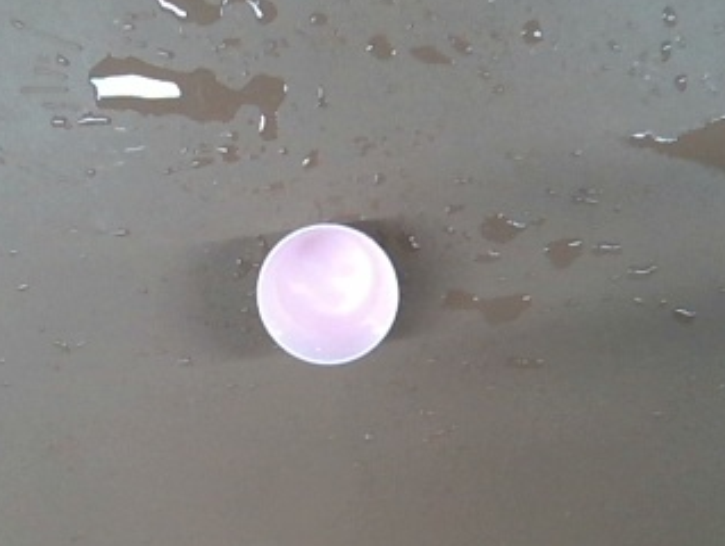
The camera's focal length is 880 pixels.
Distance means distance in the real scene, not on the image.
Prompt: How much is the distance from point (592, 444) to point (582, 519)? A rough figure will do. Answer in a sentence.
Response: The estimated distance from point (582, 519) to point (592, 444) is 5 centimeters.

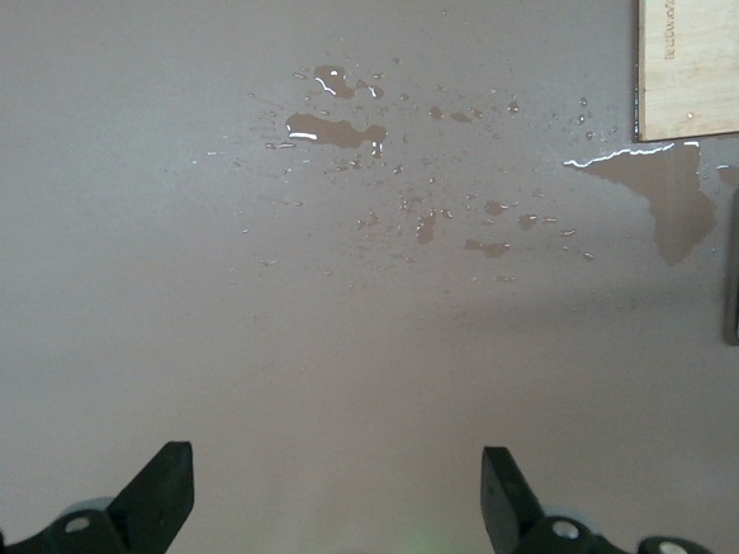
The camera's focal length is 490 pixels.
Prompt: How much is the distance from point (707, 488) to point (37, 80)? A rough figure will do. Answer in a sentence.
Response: The estimated distance from point (37, 80) to point (707, 488) is 100 centimeters.

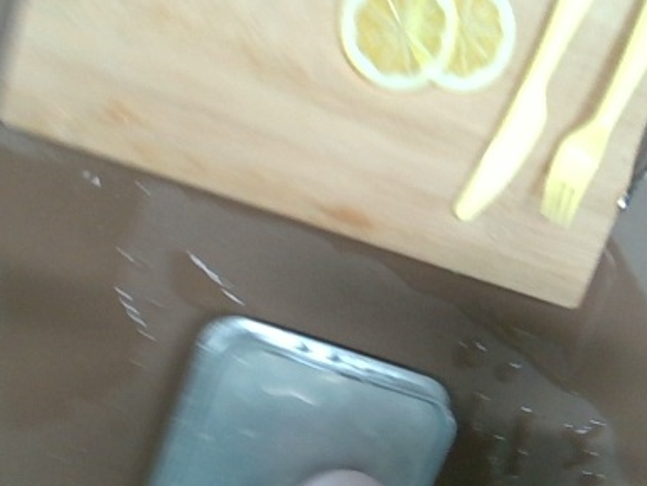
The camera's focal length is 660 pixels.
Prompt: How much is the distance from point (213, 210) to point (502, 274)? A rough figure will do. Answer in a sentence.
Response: The estimated distance from point (502, 274) to point (213, 210) is 17 centimeters.

